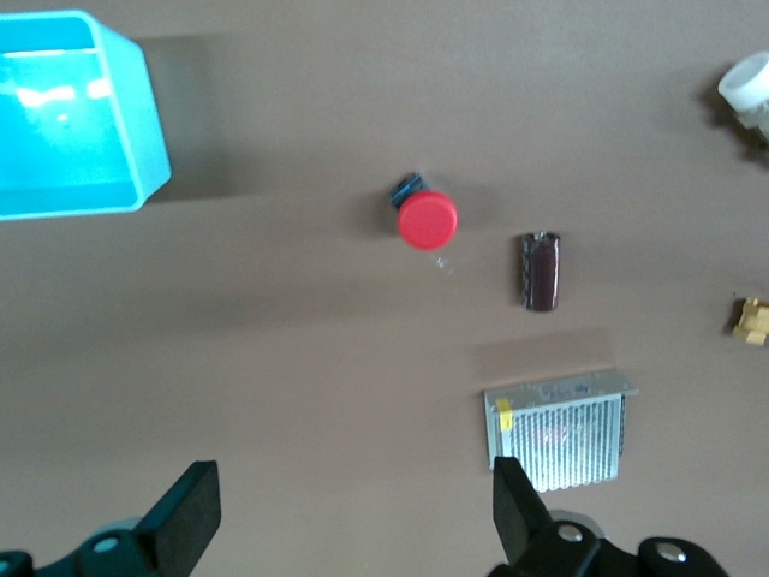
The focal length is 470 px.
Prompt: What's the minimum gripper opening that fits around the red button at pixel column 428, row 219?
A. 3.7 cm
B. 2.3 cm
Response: A.

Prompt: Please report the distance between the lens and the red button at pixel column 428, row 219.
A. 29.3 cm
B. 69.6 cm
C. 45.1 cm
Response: A.

